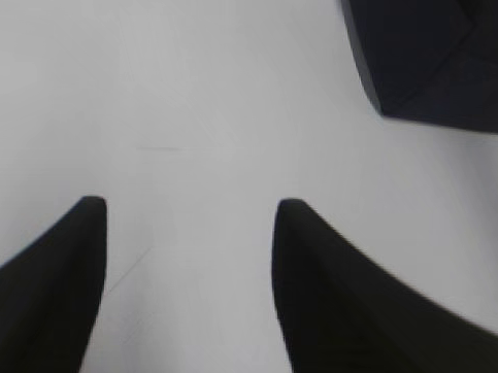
> If I'm the end effector, what's the offset to the lunch bag near (433,8) from my fingertips (cm)? Answer in JSON. Positive means right and up and forward.
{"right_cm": 19.1, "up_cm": 0.5, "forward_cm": 30.7}
